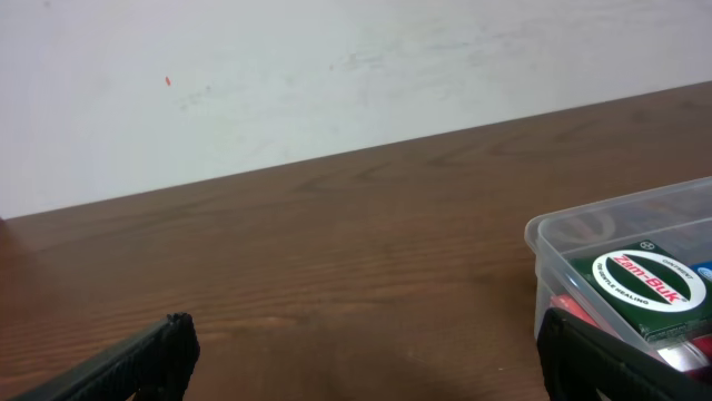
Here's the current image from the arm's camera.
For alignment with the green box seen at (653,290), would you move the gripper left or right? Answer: Right
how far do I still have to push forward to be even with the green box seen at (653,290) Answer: About 9.7cm
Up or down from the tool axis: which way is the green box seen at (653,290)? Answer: Down
